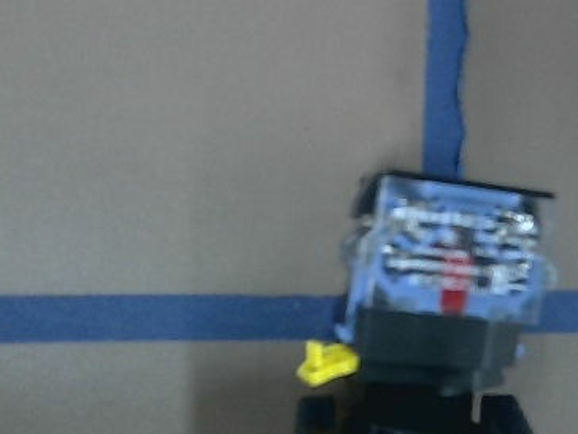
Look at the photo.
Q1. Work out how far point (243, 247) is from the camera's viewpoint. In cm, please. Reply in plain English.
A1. Point (243, 247) lies at roughly 16.0 centimeters from the camera.

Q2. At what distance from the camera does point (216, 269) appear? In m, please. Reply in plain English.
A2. From the lens, point (216, 269) is about 0.160 meters away.

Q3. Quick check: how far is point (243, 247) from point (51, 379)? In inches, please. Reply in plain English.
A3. The 3D distance between point (243, 247) and point (51, 379) comes to 1.9 inches.

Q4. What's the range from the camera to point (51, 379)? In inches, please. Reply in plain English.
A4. From the viewpoint of this photo, point (51, 379) is 6.2 inches away.

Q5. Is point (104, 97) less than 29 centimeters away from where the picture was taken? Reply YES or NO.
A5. YES

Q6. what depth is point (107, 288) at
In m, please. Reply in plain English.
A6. Point (107, 288) appears at a camera distance of 0.158 meters.

